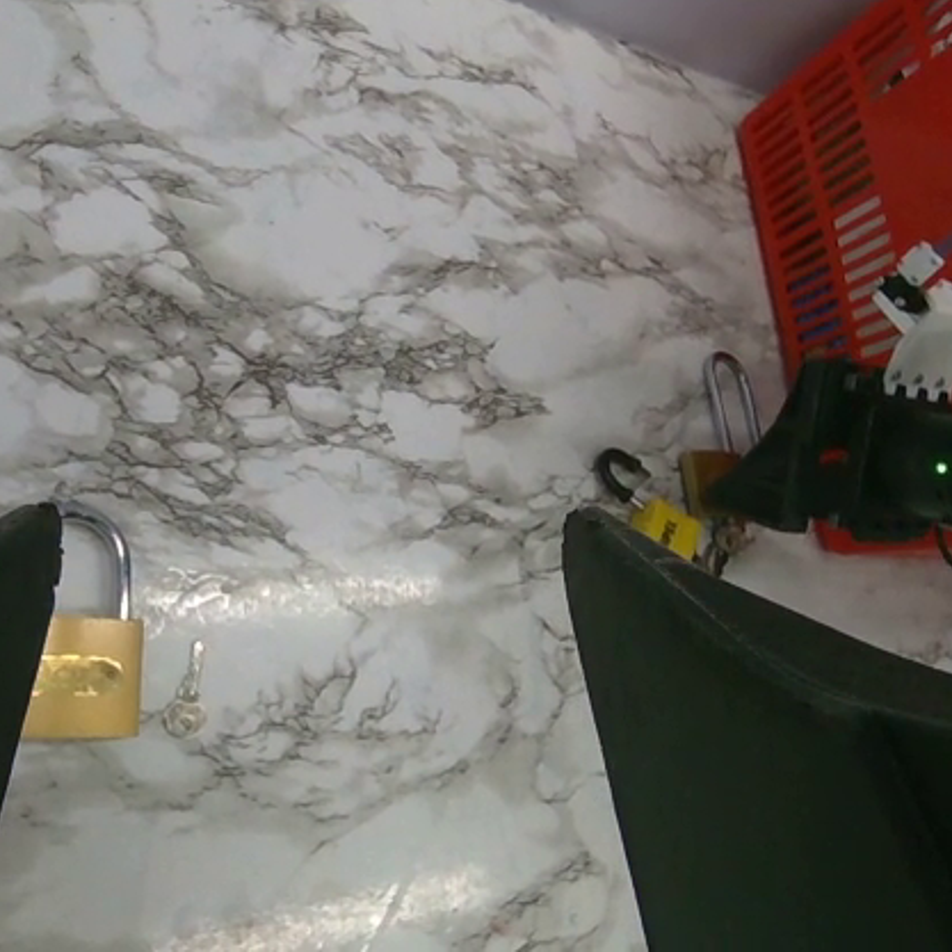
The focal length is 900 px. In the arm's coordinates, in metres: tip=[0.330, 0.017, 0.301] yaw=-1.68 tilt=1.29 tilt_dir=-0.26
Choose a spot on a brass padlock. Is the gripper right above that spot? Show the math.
Brass padlock: at (90, 679)
Where the gripper would land: (18, 672)
Error right in the image ≈ 0.026 m
Error up in the image ≈ -0.002 m
Image right, in the arm's axes = (cos(yaw), sin(yaw)) = (cos(-1.68), sin(-1.68)) = (-0.109, -0.994)
Image up, in the arm's axes = (-sin(yaw), cos(yaw)) = (0.994, -0.109)
Move = error right · image right + error up · image up = 0.026 · (-0.109, -0.994) + (-0.002) · (0.994, -0.109) = (-0.005, -0.026) m
Target = tip + move = (0.330, 0.017) + (-0.005, -0.026) = (0.325, -0.009) m
Length of the move = √((-0.005)² + (-0.026)²) = 0.026 m
Lined up (within 0.02 m)? 0.026 ≥ 0.02, so no
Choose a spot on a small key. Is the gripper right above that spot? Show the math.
Small key: at (186, 717)
Where the gripper would land: (18, 672)
Error right in the image ≈ 0.076 m
Error up in the image ≈ -0.016 m
Image right, in the arm's axes = (cos(yaw), sin(yaw)) = (cos(-1.68), sin(-1.68)) = (-0.109, -0.994)
Image up, in the arm's axes = (-sin(yaw), cos(yaw)) = (0.994, -0.109)
Move = error right · image right + error up · image up = 0.076 · (-0.109, -0.994) + (-0.016) · (0.994, -0.109) = (-0.024, -0.074) m
Target = tip + move = (0.330, 0.017) + (-0.024, -0.074) = (0.306, -0.057) m
Length of the move = √((-0.024)² + (-0.074)²) = 0.078 m
Lined up (within 0.02 m)? 0.078 ≥ 0.02, so no
